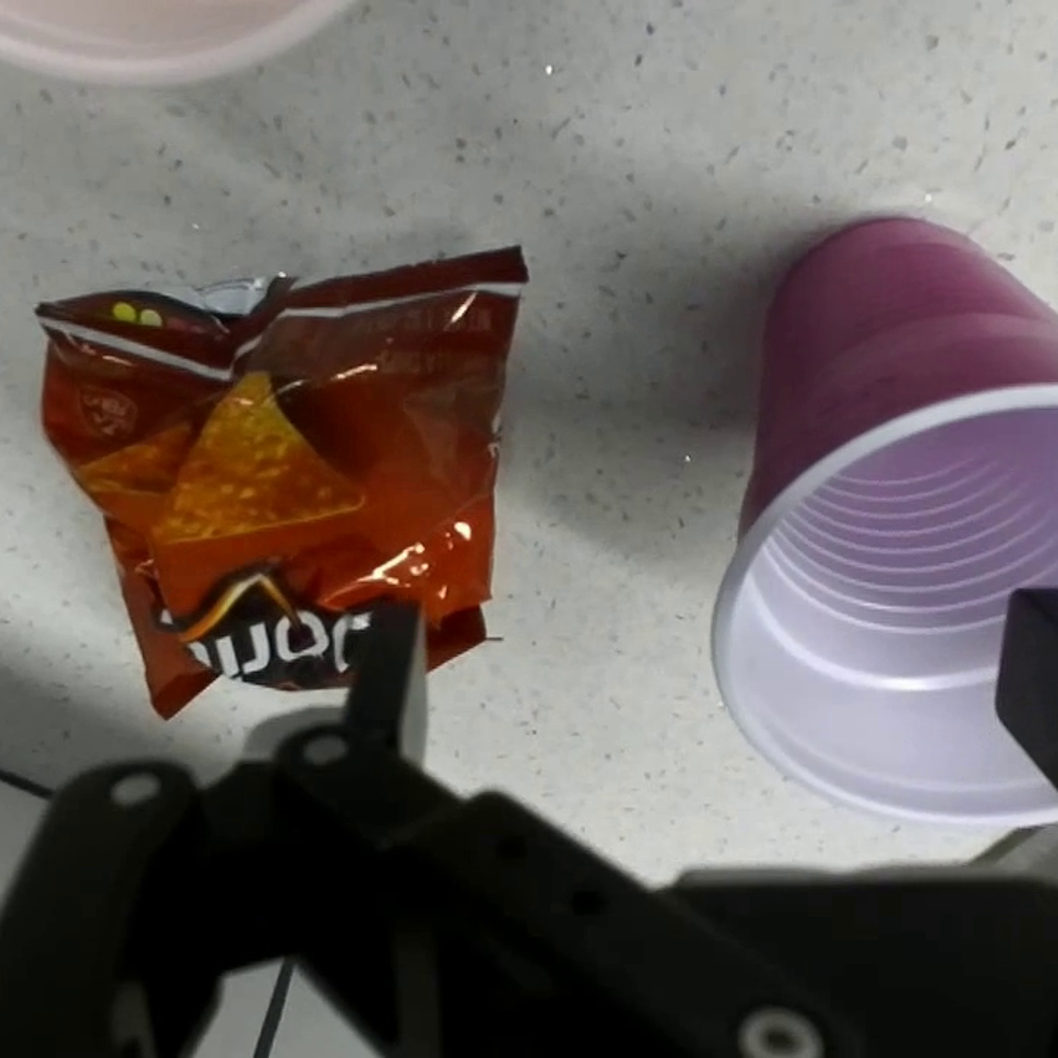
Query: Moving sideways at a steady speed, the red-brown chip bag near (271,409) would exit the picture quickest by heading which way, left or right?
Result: left
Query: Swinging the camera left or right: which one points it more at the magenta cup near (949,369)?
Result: right
